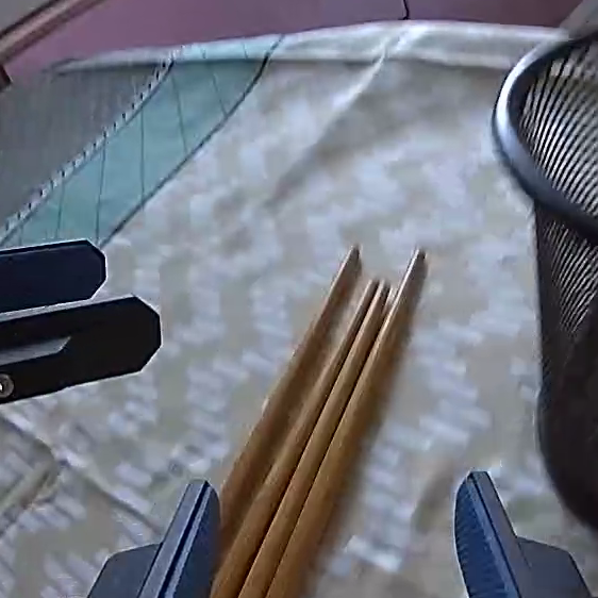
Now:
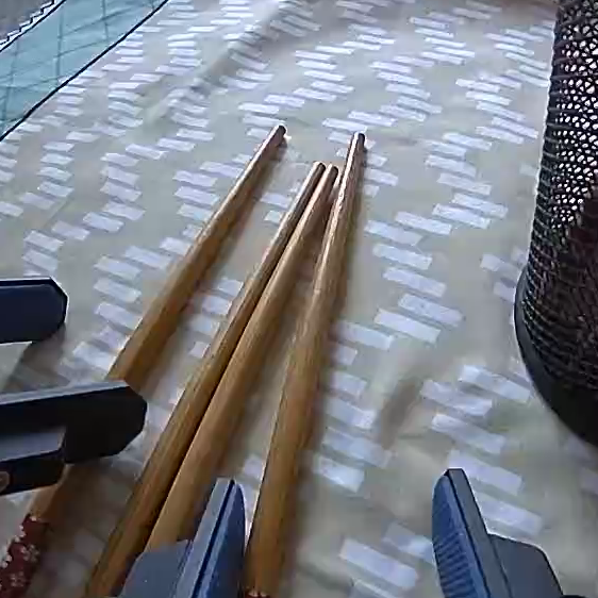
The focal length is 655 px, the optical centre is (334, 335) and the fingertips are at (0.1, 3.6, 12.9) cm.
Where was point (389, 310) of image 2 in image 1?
[429, 415]
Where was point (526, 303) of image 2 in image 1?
[539, 409]
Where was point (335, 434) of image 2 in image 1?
[379, 524]
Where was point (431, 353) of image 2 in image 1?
[463, 453]
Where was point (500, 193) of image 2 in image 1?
[531, 297]
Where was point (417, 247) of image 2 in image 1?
[455, 356]
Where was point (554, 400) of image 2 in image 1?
[565, 491]
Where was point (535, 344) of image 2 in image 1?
[550, 441]
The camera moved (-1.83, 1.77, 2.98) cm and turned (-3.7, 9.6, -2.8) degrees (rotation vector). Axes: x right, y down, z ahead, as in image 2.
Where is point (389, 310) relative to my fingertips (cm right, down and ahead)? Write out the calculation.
Match in image 1: (429, 415)
Lens distortion: small
Without the rotation = (429, 415) rotated by (3.7, -9.6, 2.8) degrees = (315, 374)
Parallax in x = 315 - 389 = -74 px
Pixels from centre = 315 - 334 = -19 px
Depth = (focal length * move right - pixels from centre * move ahead) / parallax = (655 * (-1.83) - (-19) * 2.98) / (-74) = (-1198.65 - (-56.62)) / (-74) = -1142.03 / (-74) = 15.4 cm
Right of the camera = (x - centre x) * depth / focal length = (389 - 334) * 15.4 / 655 = 1.3 cm
Down from the camera = (y - centre y) * depth / focal length = (310 - 335) * 15.4 / 655 = -0.6 cm
From the fingertips = (right, down, depth) - fingertips = (1.3, -0.6, 15.4) - (0.1, 3.6, 12.9) = (1.2, -4.2, 2.5) cm
Between the fingers? no
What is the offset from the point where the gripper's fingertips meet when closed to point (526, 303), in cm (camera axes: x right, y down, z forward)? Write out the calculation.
Match in image 1: (539, 409)
Lens distortion: small
Without the rotation = (539, 409) rotated by (3.7, -9.6, 2.8) degrees = (420, 371)
Parallax in x = 420 - 526 = -106 px
Pixels from centre = 420 - 334 = 86 px
Depth = (focal length * move right - pixels from centre * move ahead) / parallax = (655 * (-1.83) - 86 * 2.98) / (-106) = (-1198.65 - 256.28) / (-106) = -1454.93 / (-106) = 13.7 cm
Right of the camera ≈ 4.2 cm
Down from the camera ≈ -0.7 cm
From the fingertips = (right, down, depth) - fingertips = (4.2, -0.7, 13.7) - (0.1, 3.6, 12.9) = (4.1, -4.3, 0.8) cm
Between the fingers? no
